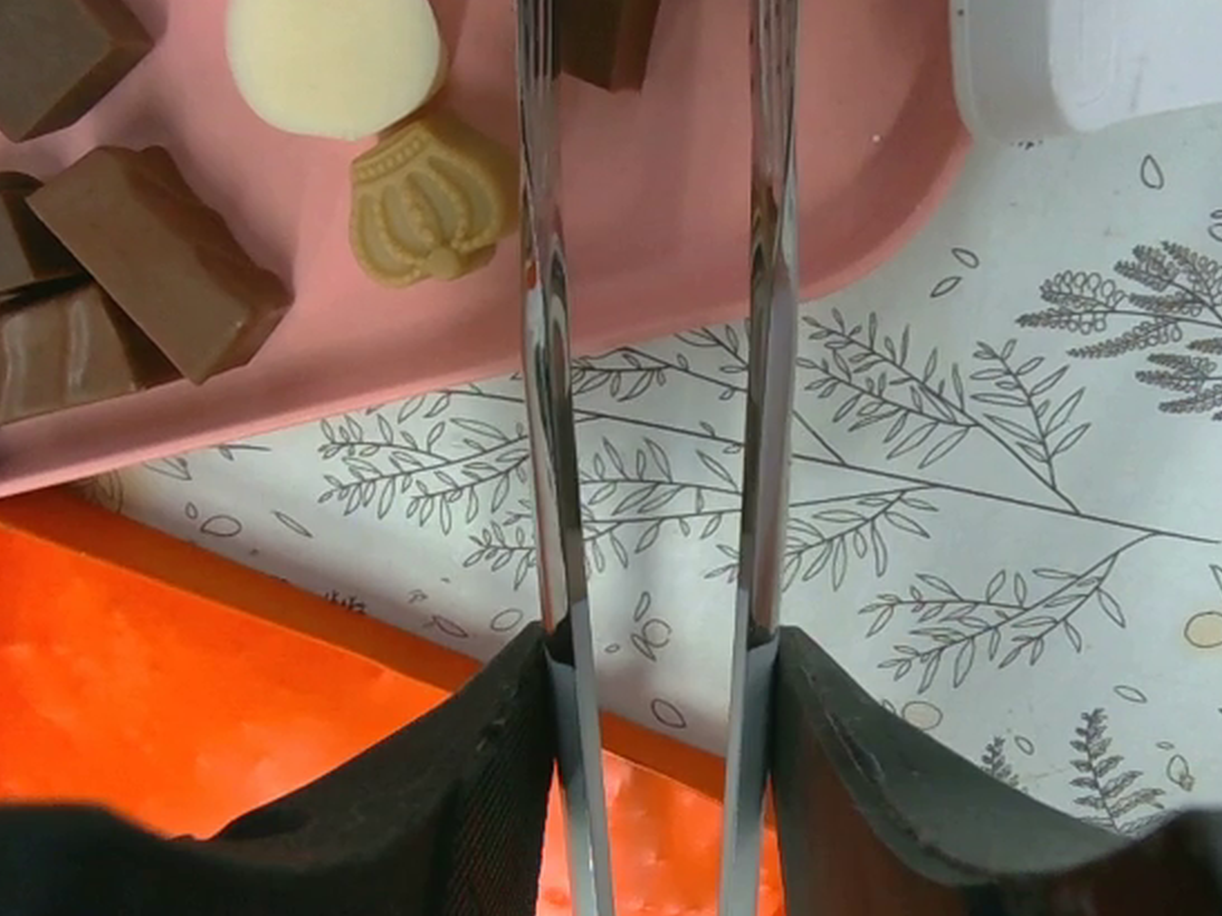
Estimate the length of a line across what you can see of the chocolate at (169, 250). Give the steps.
True size ≈ 2.2 cm
Edge pixels: (114, 300), (214, 211)
Size in pixels = sqrt((214 - 114)^2 + (300 - 211)^2) = 134 px
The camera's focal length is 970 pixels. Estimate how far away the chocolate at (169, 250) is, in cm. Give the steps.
Distance from the camera = focal length * true size / size in pixels = 970 * 2.2 / 134 = 15.9 cm
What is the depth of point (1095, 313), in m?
0.159
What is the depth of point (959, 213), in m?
0.154
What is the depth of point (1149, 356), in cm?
16.1
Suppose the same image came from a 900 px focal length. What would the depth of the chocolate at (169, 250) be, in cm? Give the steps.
Distance from the camera = focal length * true size / size in pixels = 900 * 2.2 / 134 = 14.8 cm
